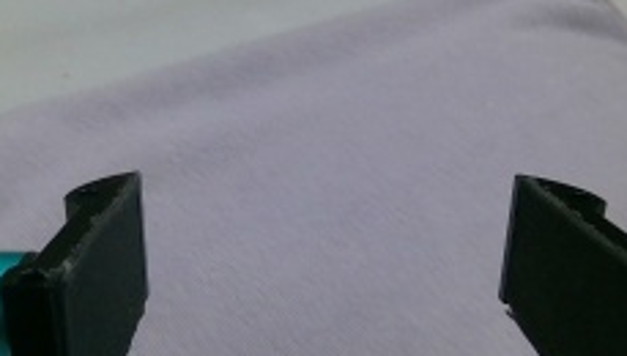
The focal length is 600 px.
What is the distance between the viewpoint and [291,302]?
190 millimetres

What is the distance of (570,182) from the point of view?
0.26 meters

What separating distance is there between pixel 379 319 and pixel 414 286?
0.02m

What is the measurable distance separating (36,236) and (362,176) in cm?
12.2

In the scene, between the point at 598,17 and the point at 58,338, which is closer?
the point at 58,338

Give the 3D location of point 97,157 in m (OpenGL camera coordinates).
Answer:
(-0.079, 0.008, -0.213)

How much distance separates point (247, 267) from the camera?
0.20 m

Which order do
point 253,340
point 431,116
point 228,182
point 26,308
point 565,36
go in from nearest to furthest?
point 26,308
point 253,340
point 228,182
point 431,116
point 565,36

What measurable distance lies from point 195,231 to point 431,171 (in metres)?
0.10

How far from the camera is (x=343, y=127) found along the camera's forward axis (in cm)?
25.6

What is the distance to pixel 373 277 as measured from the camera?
0.20 meters

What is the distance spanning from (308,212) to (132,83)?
9.5cm

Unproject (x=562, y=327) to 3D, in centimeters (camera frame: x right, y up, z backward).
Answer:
(3.6, -2.2, -9.0)

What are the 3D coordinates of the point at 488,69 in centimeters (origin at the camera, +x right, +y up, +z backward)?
(8.9, 5.6, -31.4)

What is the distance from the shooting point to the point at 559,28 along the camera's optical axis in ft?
1.20

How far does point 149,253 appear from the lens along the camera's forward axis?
0.19m

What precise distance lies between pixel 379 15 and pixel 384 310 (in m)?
0.19

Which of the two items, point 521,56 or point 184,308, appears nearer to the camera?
point 184,308

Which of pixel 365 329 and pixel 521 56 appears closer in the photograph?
pixel 365 329

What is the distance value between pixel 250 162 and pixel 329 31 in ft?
0.36

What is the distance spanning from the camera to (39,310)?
0.219 ft

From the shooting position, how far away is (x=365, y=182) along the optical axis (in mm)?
236

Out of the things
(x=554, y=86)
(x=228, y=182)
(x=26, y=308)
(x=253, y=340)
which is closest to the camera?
(x=26, y=308)
